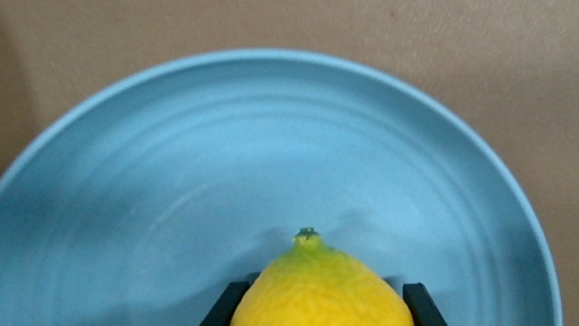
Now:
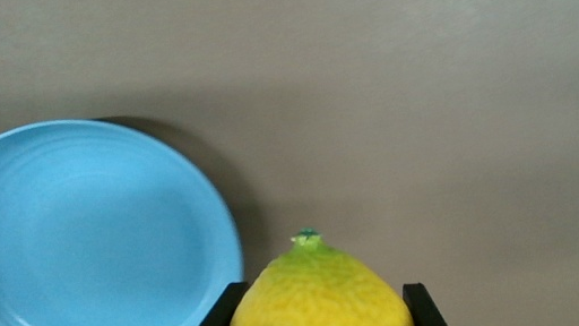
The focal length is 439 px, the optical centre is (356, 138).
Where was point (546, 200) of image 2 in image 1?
out of view
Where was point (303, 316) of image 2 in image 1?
moved
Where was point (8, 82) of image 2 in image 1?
[90, 25]
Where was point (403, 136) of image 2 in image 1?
out of view
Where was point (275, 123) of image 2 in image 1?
[554, 36]
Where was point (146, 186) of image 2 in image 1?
[351, 179]
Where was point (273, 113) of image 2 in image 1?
[549, 18]
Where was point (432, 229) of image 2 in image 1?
out of view
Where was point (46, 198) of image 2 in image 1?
[173, 230]
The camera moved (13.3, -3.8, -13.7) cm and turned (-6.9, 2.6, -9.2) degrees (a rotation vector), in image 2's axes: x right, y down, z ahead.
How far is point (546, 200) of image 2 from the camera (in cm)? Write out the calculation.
Same point in image 1: out of view, so can't triangulate
Estimated depth: about 33.6 cm
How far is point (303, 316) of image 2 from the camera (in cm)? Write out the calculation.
Same point in image 1: it moved, so can't triangulate
Estimated depth: about 11.3 cm
